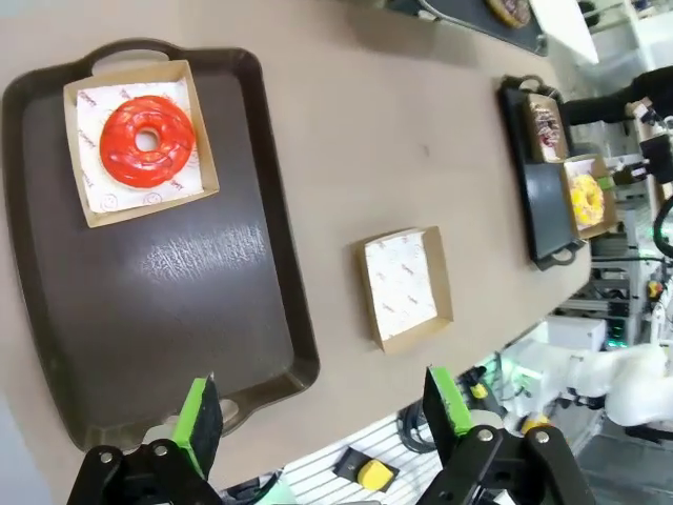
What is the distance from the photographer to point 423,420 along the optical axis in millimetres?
740

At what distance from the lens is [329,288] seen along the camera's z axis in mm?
469

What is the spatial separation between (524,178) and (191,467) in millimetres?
734

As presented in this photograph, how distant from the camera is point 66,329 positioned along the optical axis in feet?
1.02

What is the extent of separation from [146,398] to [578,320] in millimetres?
2413

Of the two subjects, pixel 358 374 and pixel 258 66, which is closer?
pixel 258 66

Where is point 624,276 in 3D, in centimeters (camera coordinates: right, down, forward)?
(179.9, 9.7, 184.3)

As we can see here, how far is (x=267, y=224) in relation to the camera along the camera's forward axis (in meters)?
0.41

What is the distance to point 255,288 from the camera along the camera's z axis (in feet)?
1.35

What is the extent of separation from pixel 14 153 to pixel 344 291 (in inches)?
16.44

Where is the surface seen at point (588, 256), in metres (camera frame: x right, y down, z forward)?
(0.722, -0.012, 0.897)

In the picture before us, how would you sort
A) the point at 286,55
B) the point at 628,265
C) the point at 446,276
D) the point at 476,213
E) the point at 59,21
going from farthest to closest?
1. the point at 628,265
2. the point at 476,213
3. the point at 446,276
4. the point at 286,55
5. the point at 59,21

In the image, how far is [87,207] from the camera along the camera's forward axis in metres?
0.30

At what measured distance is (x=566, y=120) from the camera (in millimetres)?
731

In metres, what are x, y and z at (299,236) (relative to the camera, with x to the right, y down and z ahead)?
(-0.036, -0.029, 0.449)

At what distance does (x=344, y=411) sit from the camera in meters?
0.48

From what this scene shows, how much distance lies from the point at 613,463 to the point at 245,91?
4410 mm

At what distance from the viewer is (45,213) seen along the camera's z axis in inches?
11.68

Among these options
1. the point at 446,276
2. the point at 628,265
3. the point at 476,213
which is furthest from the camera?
the point at 628,265

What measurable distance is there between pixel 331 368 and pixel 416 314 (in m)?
0.15

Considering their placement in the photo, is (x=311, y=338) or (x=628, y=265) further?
(x=628, y=265)

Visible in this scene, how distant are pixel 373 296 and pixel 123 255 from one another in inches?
11.78

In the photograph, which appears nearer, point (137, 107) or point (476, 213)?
point (137, 107)
